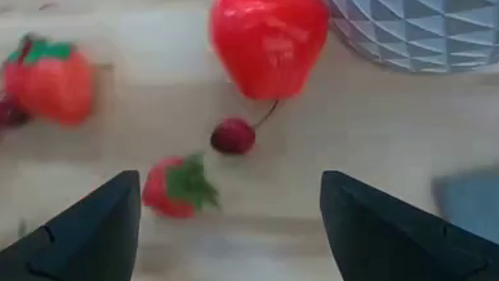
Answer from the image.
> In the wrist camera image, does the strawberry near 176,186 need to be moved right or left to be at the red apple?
Right.
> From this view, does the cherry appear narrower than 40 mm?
Yes.
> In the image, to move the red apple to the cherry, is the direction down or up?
Down.
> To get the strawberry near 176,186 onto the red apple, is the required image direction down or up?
Up.
